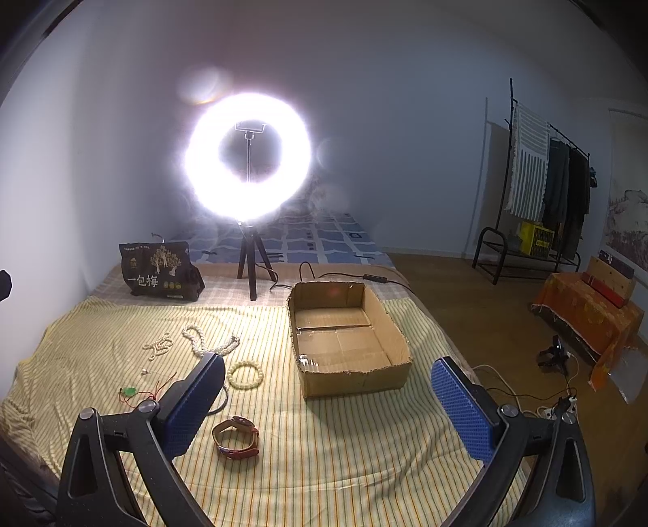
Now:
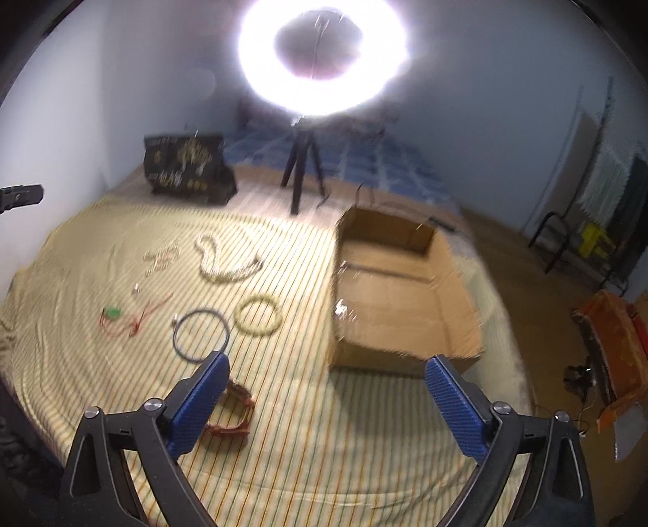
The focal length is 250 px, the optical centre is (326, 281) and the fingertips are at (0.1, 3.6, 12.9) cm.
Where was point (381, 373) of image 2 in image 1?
[343, 395]
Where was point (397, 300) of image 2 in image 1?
[346, 344]
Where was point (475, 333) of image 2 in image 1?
[405, 349]
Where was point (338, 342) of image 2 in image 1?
[303, 374]
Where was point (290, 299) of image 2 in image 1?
[265, 361]
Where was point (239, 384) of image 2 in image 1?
[243, 418]
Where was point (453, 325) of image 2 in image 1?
[391, 350]
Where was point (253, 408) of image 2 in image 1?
[258, 435]
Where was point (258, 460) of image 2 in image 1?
[270, 470]
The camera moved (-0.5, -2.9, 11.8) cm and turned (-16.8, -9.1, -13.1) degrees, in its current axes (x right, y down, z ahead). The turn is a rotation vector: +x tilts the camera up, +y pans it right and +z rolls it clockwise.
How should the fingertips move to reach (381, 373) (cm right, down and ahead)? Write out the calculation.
Match in image 1: (343, 395)
Lens distortion: too large to triangulate
Depth ~ 26.1 cm
Right of the camera ~ 6.2 cm
Down from the camera ~ 10.3 cm
Offset = (right, down, depth) - fingertips = (6.2, 10.3, 26.1) - (0.1, 3.6, 12.9) = (6.1, 6.7, 13.2) cm
Between the fingers? no
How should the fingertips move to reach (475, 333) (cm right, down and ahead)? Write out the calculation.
Match in image 1: (405, 349)
Lens distortion: too large to triangulate
Depth ~ 25.0 cm
Right of the camera ~ 17.4 cm
Down from the camera ~ 6.0 cm
Offset = (right, down, depth) - fingertips = (17.4, 6.0, 25.0) - (0.1, 3.6, 12.9) = (17.3, 2.4, 12.1) cm
Between the fingers? no
